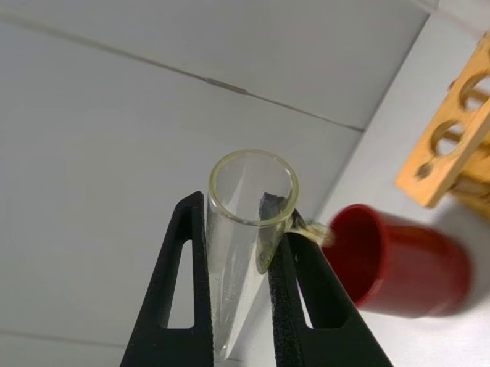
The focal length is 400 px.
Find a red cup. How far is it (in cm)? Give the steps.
Pixel: (394, 264)
Edges: (380, 313), (412, 223)
Apparent span = √((412 - 380)² + (313 - 223)²) = 96 px
Actual span ≈ 7.1 cm
Depth = focal length × actual span / apparent span = 400 × 7.1 / 96 = 29.6 cm
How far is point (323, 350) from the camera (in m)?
0.075
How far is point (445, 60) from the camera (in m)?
0.367
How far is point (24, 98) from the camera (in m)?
0.391
